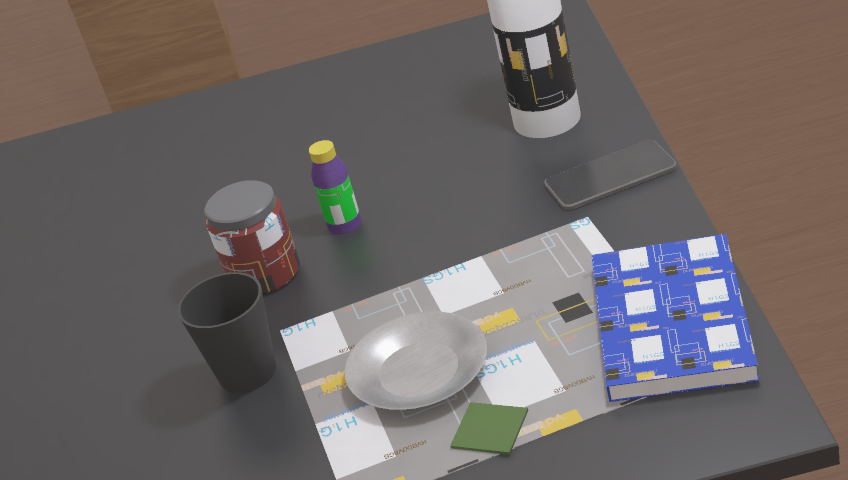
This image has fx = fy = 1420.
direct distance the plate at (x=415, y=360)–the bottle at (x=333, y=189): 0.29 m
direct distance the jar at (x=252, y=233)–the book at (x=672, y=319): 0.49 m
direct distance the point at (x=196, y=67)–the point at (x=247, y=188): 2.07 m
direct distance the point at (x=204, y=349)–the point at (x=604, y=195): 0.51 m
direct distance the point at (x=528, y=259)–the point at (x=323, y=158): 0.27 m
